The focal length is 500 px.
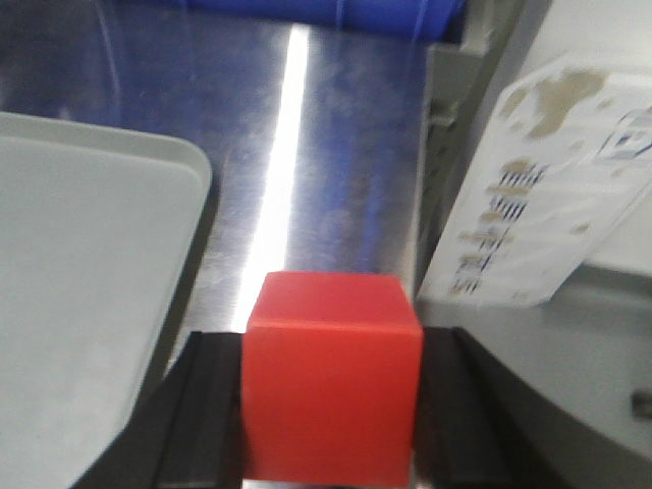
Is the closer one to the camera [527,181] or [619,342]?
[527,181]

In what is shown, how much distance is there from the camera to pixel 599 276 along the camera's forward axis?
1.211 meters

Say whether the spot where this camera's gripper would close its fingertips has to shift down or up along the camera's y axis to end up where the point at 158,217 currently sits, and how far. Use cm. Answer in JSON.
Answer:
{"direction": "up", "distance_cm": 3.5}

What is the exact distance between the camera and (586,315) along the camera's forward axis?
122.0 centimetres

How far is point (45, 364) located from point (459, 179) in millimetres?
743

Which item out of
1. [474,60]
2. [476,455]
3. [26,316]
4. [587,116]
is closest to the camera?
[476,455]

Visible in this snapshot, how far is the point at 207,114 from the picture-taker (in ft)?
1.237

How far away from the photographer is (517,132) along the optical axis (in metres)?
0.778

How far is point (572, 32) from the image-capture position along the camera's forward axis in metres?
0.644

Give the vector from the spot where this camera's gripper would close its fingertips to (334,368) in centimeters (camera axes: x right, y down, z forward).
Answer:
(0.2, -0.6, -3.3)

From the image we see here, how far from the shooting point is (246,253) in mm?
318

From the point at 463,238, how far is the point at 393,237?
2.385 ft

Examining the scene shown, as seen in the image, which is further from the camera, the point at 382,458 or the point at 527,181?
the point at 527,181

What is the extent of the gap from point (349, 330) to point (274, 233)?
0.794 feet

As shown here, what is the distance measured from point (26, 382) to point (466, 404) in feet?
0.862

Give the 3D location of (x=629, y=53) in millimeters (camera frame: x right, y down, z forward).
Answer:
(392, -222, 659)

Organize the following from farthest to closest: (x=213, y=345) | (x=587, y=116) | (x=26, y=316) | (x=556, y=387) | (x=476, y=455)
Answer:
(x=556, y=387) → (x=587, y=116) → (x=26, y=316) → (x=213, y=345) → (x=476, y=455)

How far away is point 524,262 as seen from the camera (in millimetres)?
1083

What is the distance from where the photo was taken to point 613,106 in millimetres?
728

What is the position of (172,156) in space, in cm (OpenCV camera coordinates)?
(-10.1, -4.6, 33.9)

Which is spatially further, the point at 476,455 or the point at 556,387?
the point at 556,387

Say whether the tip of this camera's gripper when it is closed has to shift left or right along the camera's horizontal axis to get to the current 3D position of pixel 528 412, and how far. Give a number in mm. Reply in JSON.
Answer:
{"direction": "right", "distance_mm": 29}

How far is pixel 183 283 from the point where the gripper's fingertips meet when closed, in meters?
0.200

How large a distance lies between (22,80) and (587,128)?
72.6 cm

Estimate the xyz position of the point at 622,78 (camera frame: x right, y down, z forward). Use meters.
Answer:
(0.401, -0.198, 0.689)

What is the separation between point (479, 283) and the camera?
1.161 m

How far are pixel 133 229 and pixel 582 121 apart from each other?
680 mm
